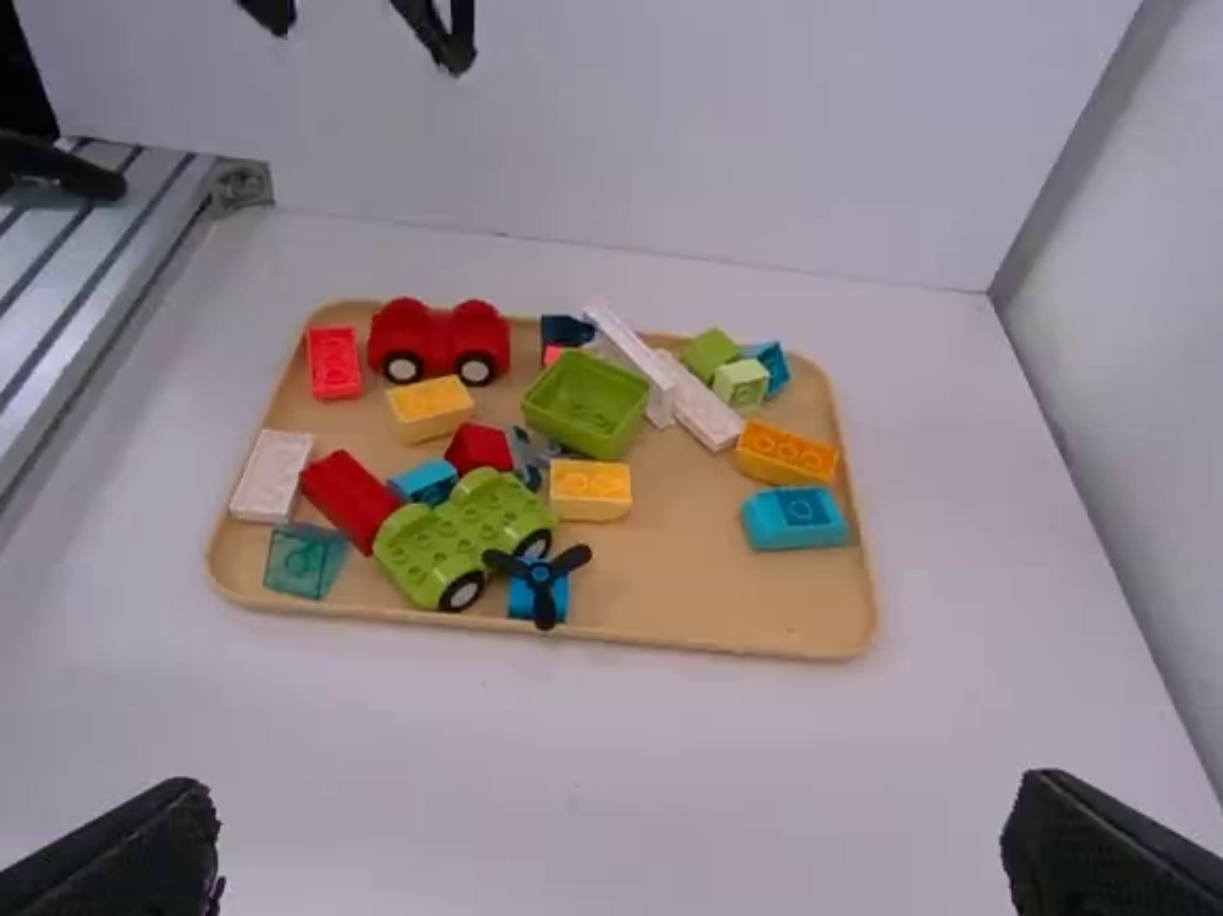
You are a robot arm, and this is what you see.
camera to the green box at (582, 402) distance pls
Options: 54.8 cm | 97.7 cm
54.8 cm
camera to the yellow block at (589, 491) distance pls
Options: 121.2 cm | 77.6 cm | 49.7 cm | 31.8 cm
49.7 cm
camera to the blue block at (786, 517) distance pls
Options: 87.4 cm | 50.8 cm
50.8 cm
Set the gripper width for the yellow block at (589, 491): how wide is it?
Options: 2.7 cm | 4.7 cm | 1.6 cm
4.7 cm
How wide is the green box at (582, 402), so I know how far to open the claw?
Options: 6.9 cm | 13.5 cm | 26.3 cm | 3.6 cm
6.9 cm
